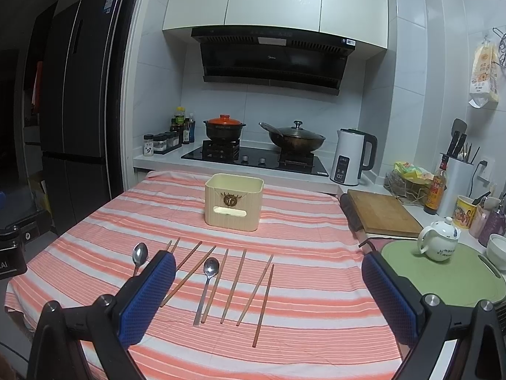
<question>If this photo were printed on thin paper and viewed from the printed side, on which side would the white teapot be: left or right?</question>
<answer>right</answer>
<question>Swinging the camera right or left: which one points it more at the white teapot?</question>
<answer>right</answer>
